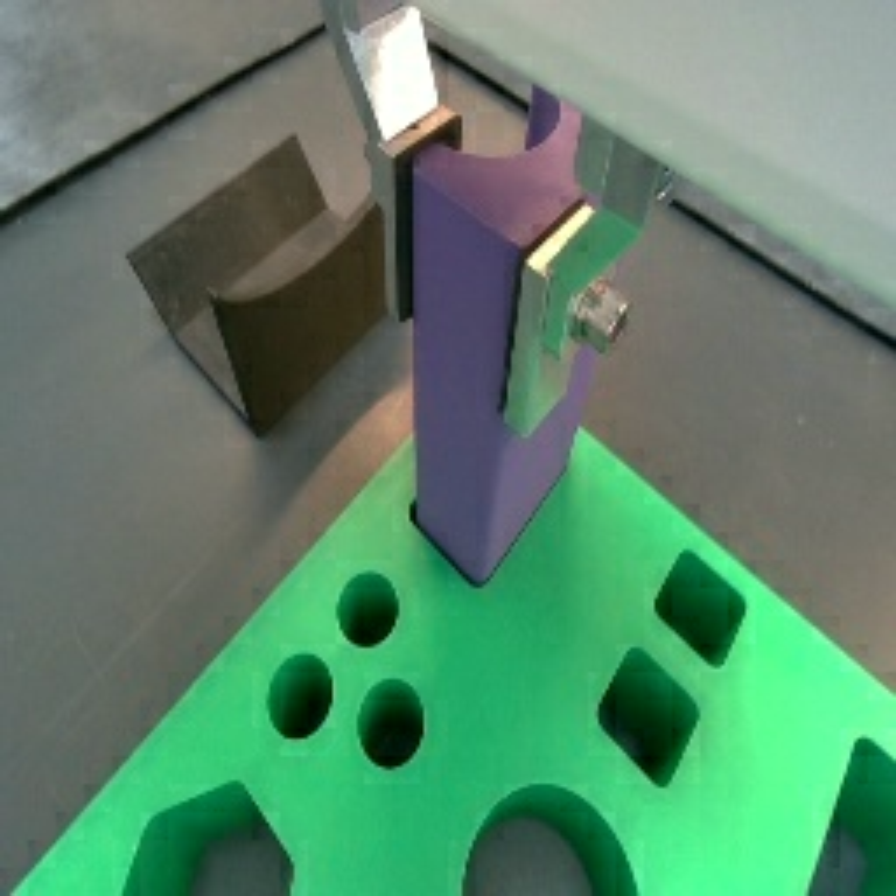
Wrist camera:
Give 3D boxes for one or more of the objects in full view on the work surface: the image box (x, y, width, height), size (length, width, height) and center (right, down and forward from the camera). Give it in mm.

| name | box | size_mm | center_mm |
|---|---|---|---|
| dark brown plastic bracket | [130, 136, 255, 298] | [115, 103, 69] | [-96, -81, 298] |

